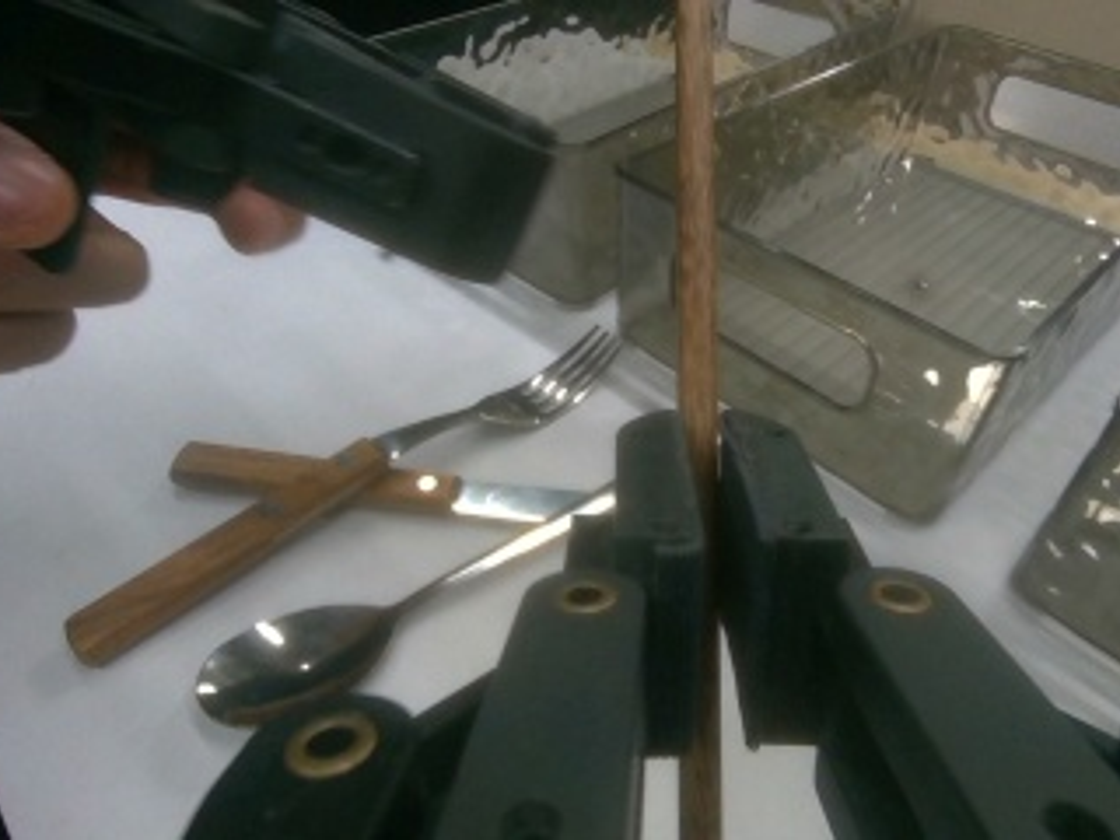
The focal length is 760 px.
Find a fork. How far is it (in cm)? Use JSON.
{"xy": [155, 596], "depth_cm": 21.5}
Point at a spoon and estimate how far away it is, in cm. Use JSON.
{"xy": [306, 656], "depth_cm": 20.7}
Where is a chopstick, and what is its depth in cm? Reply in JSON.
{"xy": [691, 372], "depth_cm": 9.7}
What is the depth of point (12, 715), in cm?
20.2
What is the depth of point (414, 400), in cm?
29.4
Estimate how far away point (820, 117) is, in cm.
36.1
